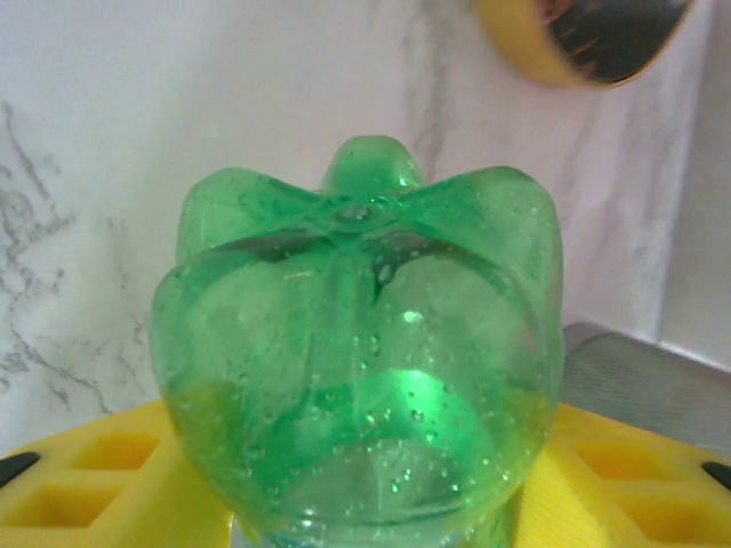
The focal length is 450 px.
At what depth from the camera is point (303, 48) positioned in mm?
117

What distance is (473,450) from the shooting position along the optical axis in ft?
0.20

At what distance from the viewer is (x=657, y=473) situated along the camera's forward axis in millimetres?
65

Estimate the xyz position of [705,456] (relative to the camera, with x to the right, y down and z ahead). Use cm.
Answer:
(5.0, 2.7, 6.5)

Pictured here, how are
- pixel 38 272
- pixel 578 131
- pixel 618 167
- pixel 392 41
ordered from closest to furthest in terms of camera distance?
pixel 38 272 < pixel 392 41 < pixel 578 131 < pixel 618 167

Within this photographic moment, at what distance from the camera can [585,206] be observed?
23.6 centimetres

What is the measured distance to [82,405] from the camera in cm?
11.3

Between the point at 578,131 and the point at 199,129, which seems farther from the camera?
the point at 578,131

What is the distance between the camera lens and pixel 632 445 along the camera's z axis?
70mm

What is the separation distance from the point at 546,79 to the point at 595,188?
9.2 centimetres

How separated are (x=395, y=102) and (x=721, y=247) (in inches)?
12.50

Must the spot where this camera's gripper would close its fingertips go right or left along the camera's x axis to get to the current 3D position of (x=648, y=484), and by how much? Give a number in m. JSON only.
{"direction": "right", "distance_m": 0.037}

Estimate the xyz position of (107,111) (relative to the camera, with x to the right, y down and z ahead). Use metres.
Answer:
(-0.055, -0.035, 0.096)

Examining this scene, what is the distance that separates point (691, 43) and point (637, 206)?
0.09 m

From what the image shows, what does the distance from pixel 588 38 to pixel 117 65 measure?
0.15m

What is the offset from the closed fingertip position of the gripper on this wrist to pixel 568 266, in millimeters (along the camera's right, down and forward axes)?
(112, -33, 151)

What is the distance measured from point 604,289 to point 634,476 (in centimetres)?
24.9

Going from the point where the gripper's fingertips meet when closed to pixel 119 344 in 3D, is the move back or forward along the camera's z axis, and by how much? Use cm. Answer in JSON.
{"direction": "forward", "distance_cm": 1.8}

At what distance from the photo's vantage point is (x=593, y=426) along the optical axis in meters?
0.07

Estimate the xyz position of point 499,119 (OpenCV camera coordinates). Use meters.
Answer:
(0.052, -0.059, 0.172)

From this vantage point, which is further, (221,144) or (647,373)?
(647,373)

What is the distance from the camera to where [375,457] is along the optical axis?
5.6cm

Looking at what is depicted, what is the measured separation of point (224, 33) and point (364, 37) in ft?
0.14

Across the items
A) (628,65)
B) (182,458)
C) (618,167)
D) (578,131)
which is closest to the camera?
(182,458)

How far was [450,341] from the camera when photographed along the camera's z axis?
60 mm

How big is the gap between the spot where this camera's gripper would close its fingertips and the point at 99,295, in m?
0.07

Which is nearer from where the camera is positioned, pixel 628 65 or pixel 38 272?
pixel 38 272
